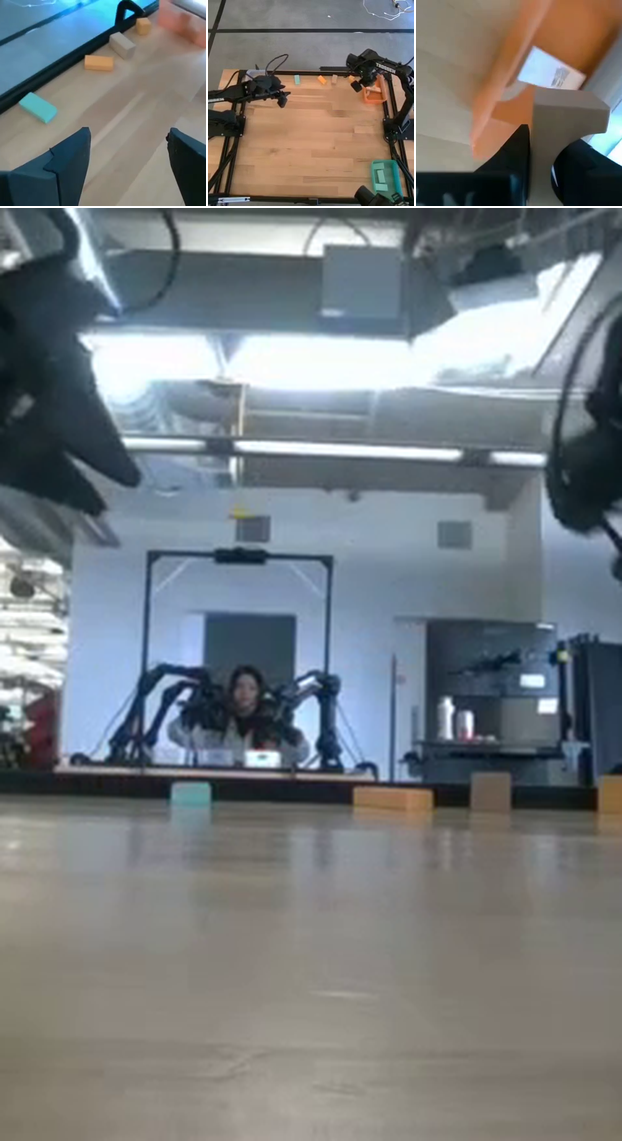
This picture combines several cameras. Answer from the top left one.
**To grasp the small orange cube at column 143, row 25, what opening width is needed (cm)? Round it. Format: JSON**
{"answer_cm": 4}

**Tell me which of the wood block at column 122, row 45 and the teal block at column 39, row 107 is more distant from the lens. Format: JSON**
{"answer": "wood block"}

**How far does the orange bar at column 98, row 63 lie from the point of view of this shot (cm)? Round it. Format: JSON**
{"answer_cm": 40}

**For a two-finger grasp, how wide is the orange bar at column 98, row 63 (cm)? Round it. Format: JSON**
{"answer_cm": 3}

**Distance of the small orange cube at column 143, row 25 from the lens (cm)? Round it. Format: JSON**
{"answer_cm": 48}

